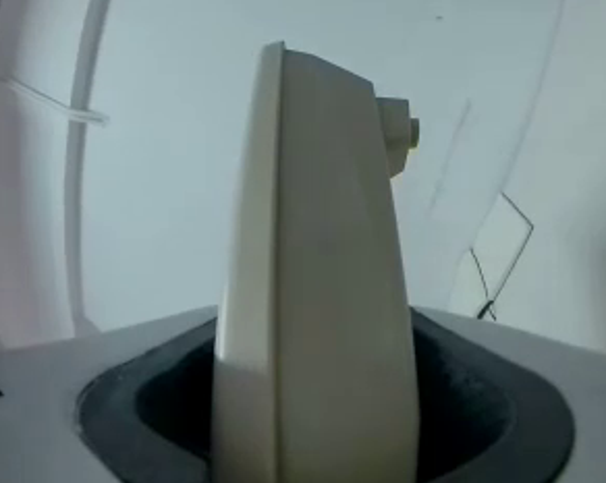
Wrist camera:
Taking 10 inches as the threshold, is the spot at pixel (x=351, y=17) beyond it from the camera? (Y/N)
Y

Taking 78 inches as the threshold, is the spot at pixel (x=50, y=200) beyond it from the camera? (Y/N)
N

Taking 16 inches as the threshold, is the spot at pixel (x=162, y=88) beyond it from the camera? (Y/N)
Y

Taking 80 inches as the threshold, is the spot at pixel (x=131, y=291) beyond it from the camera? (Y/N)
N

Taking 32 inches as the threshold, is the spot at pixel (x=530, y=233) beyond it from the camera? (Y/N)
N

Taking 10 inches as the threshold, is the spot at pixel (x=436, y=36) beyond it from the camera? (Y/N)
Y

